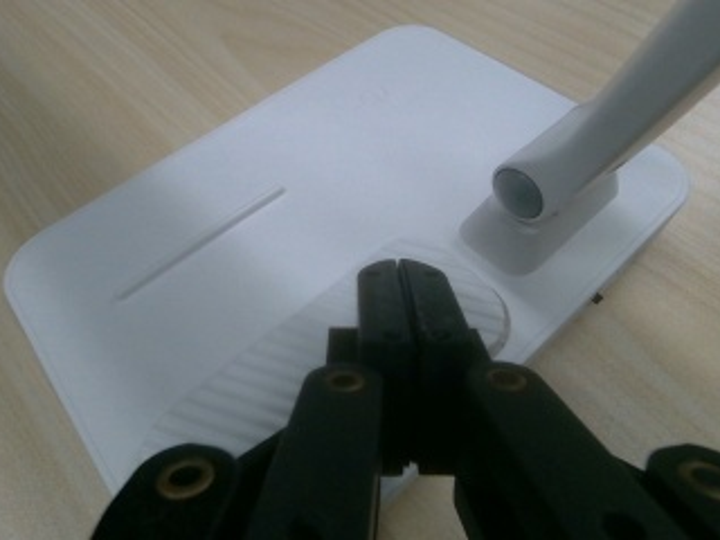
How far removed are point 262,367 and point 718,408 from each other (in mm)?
116

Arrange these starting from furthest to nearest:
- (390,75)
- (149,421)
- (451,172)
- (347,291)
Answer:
(390,75)
(451,172)
(347,291)
(149,421)

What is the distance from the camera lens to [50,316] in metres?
0.142

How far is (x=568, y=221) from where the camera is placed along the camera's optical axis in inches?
5.27

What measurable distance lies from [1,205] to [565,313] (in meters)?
0.186

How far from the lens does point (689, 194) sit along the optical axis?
0.160m

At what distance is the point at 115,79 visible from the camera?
0.199 m

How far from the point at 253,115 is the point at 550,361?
13.1 cm

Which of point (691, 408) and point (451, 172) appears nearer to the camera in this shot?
point (691, 408)

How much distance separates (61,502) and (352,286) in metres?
0.089

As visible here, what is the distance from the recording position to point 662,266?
0.147 meters

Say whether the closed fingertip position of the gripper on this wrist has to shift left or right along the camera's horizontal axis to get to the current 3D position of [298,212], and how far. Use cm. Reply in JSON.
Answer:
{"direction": "left", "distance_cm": 2.7}

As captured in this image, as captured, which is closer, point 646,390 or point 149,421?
point 149,421

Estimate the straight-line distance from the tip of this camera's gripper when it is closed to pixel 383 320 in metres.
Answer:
0.027

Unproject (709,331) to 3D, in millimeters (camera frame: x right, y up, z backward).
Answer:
(97, -17, -136)

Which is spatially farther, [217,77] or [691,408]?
[217,77]

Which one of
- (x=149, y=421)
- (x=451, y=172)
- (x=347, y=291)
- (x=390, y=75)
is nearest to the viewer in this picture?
(x=149, y=421)

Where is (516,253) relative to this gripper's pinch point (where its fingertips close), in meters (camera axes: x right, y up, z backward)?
(0.035, 0.011, -0.020)

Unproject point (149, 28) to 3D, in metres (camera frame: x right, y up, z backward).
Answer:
(-0.094, 0.109, -0.217)

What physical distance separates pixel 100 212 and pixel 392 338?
0.125 metres

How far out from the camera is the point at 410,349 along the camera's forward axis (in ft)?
0.265

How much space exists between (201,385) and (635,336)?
11.6 cm

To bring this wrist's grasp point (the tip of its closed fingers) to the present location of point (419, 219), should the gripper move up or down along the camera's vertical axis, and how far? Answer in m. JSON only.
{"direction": "up", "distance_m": 0.022}

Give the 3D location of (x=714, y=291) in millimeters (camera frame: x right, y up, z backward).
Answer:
(103, -6, -142)

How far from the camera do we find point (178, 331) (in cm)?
12.6

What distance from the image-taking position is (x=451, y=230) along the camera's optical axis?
146 mm

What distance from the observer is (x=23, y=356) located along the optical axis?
13.8 centimetres
